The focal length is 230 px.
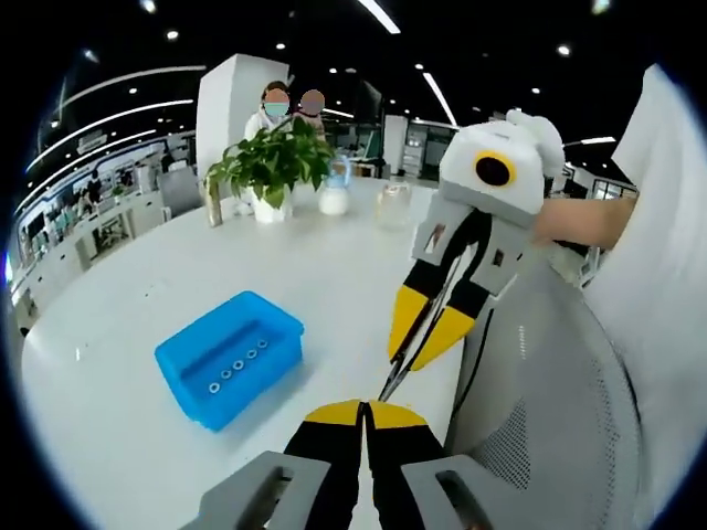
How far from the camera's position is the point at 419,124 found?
457.2 cm

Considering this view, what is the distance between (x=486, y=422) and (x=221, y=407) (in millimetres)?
296

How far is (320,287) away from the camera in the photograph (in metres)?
0.417

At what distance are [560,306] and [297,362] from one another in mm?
336

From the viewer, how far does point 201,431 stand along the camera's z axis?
0.564ft

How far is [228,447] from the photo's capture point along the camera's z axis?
16.7cm

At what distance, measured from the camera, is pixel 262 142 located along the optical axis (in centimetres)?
51.2

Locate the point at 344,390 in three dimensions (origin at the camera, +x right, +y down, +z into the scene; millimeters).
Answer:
(-27, 120, 252)

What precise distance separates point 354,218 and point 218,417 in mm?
704

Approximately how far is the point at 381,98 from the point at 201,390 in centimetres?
217.2

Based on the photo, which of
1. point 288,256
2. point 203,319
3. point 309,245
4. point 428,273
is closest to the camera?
point 428,273

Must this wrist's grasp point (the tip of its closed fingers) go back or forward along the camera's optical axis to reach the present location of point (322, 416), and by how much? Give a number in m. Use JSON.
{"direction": "back", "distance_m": 0.030}

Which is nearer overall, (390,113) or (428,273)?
(428,273)

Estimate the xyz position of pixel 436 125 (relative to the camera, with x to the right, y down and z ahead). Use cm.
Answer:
(167.5, -391.0, 443.4)

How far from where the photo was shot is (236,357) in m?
0.266

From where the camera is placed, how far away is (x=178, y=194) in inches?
64.83

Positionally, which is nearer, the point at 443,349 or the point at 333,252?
the point at 443,349

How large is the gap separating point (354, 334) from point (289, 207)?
0.552 meters

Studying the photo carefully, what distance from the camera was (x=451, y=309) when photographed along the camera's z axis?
0.139 metres

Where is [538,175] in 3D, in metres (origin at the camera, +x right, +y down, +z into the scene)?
(0.103, -0.068, 0.100)

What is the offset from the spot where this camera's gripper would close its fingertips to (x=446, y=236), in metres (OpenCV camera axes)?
(0.054, -0.095, 0.043)

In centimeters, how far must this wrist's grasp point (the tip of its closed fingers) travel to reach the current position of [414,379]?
17.5

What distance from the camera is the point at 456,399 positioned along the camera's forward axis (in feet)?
0.849

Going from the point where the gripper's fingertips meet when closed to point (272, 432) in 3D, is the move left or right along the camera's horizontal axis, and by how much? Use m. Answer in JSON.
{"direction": "left", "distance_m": 0.103}

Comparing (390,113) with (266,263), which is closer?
(266,263)

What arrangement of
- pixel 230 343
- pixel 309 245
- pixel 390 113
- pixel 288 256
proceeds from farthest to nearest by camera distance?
1. pixel 390 113
2. pixel 309 245
3. pixel 288 256
4. pixel 230 343

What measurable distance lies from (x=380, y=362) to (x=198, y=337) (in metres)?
0.242
